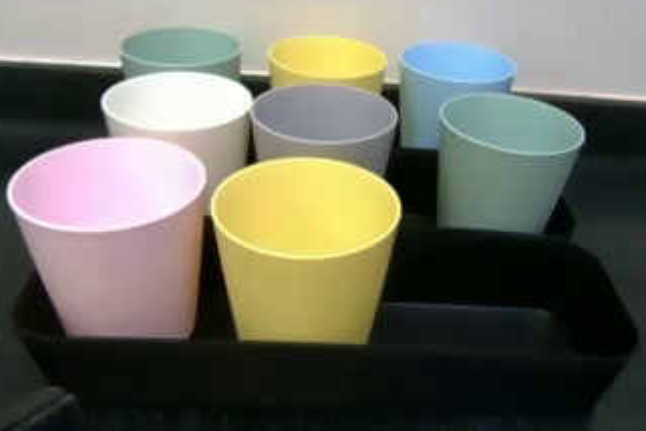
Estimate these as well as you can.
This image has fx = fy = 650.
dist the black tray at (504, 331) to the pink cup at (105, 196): 21.1 cm.
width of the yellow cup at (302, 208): 6.8 cm.
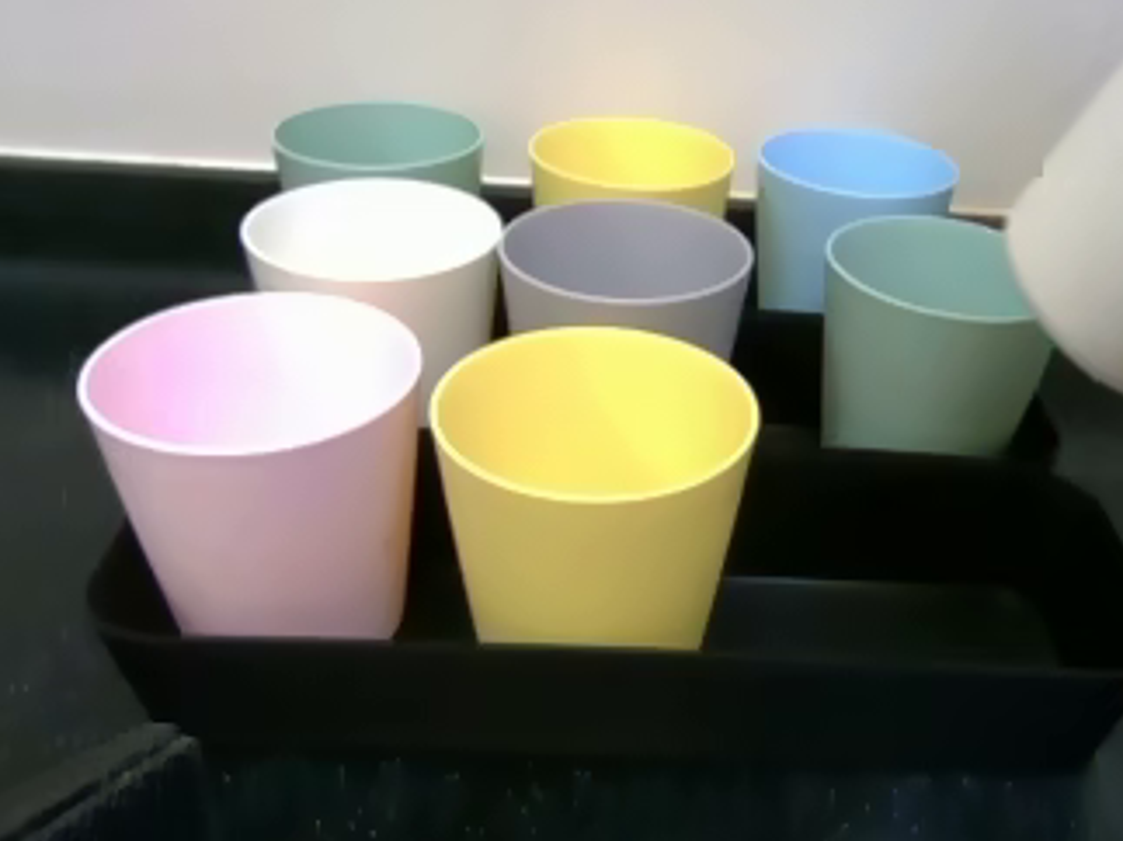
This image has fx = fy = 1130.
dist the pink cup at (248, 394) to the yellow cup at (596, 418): 9.2 cm.
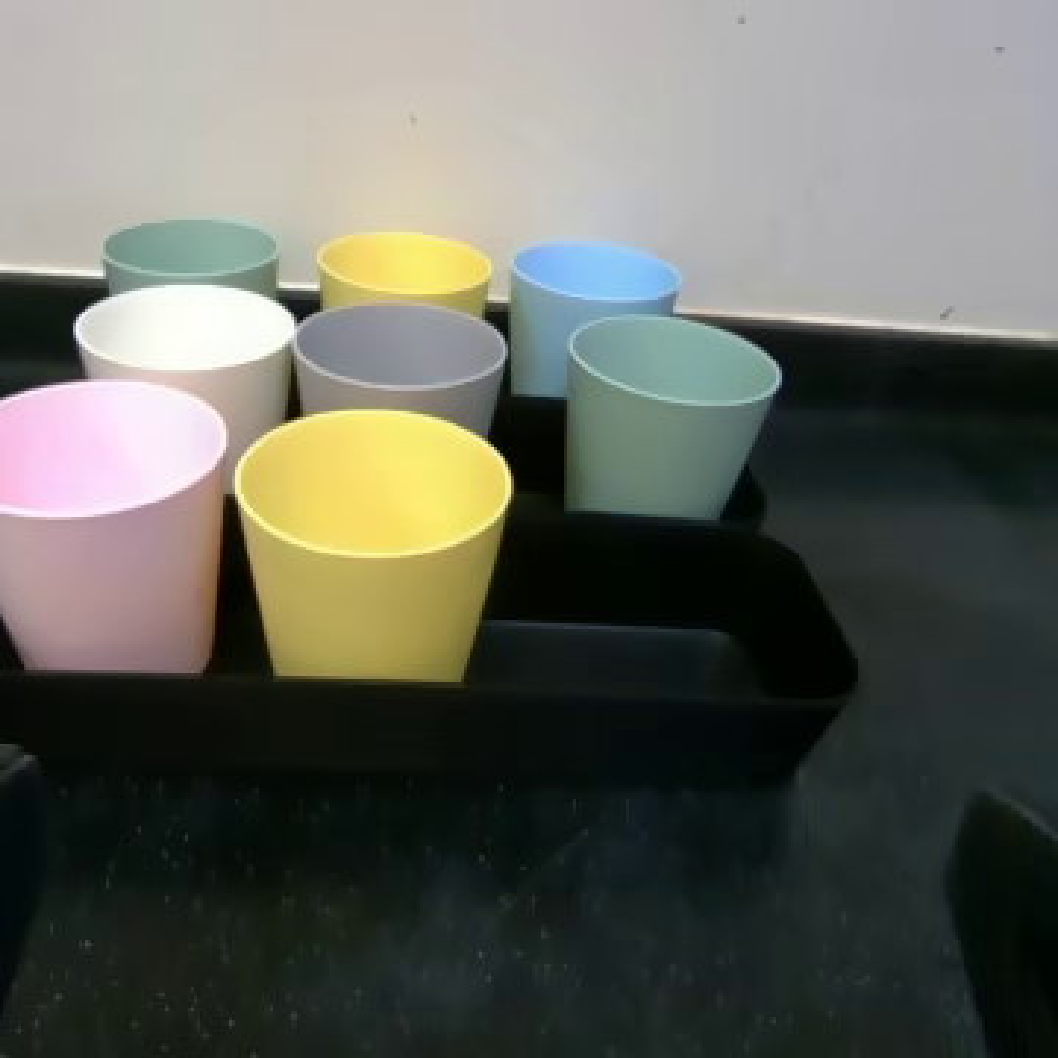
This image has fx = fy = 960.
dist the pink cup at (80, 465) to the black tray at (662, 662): 21.1 cm.
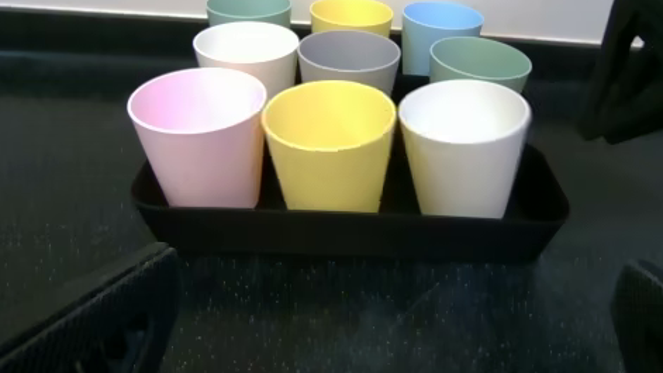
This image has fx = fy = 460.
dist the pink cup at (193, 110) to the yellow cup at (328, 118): 8.7 cm.
